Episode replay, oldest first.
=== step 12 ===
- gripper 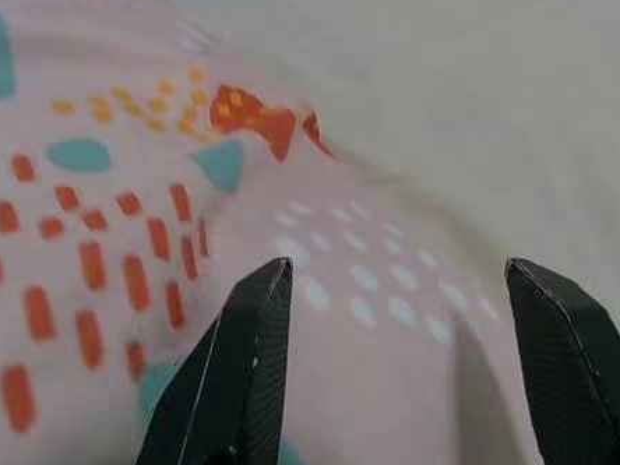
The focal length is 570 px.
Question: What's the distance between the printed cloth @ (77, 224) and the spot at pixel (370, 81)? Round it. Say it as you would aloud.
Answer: Thirty centimetres

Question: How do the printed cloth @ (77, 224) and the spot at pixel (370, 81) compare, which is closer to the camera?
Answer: The printed cloth @ (77, 224)

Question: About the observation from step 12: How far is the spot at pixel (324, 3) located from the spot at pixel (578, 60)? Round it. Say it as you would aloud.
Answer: Twenty-one centimetres

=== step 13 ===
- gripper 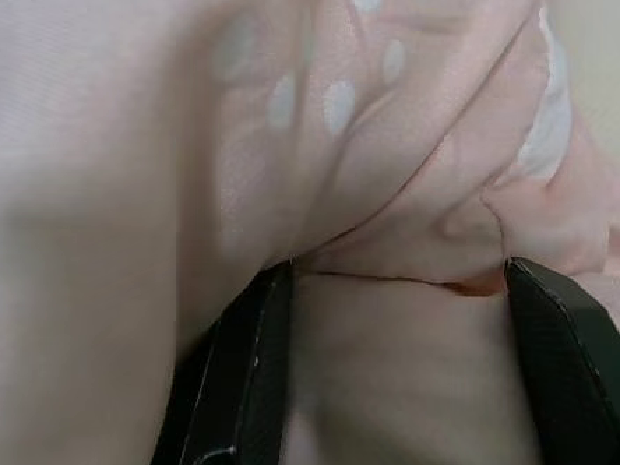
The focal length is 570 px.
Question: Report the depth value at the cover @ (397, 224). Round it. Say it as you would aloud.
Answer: Ten centimetres

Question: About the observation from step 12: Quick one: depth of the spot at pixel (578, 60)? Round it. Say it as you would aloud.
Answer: Forty-two centimetres

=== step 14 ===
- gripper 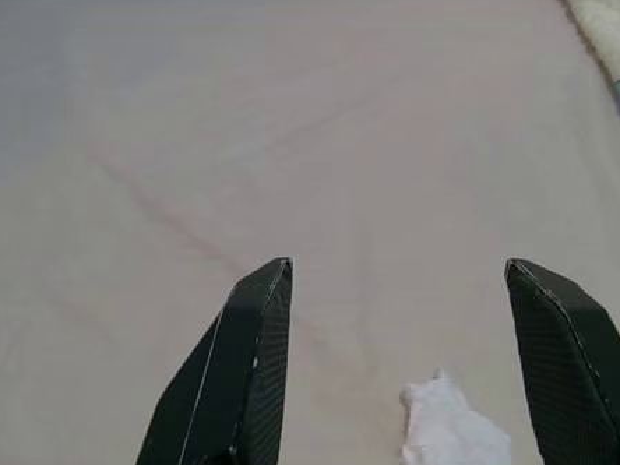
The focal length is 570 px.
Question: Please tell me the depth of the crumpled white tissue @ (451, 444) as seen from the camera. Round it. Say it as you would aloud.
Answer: Thirty-nine centimetres

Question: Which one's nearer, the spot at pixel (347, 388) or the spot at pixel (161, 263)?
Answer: The spot at pixel (347, 388)

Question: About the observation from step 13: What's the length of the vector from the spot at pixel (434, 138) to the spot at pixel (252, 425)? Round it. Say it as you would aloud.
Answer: Five centimetres

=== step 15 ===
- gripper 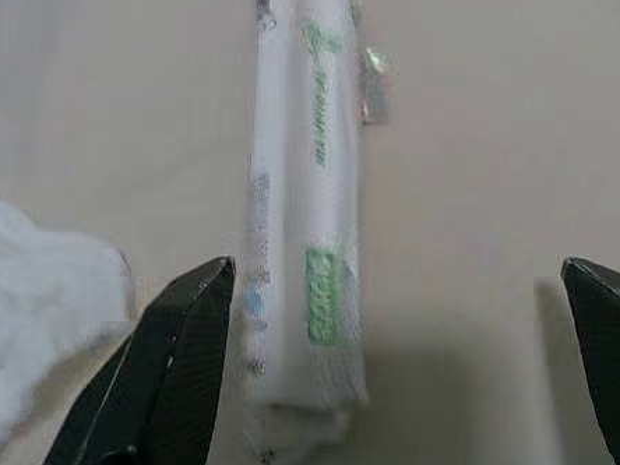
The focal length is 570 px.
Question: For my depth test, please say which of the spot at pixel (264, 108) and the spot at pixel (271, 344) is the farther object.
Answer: The spot at pixel (264, 108)

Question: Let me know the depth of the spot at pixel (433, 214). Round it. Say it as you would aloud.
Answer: Fourteen centimetres

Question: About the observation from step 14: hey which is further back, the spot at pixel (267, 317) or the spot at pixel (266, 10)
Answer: The spot at pixel (266, 10)

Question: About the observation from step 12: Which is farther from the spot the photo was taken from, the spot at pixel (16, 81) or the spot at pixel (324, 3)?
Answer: The spot at pixel (324, 3)

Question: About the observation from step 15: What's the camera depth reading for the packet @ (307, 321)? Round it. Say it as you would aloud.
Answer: Twelve centimetres

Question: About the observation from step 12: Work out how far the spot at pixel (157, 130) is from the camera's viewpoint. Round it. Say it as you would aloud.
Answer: Sixteen centimetres

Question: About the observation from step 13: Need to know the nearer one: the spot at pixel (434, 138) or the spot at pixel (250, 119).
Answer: The spot at pixel (250, 119)

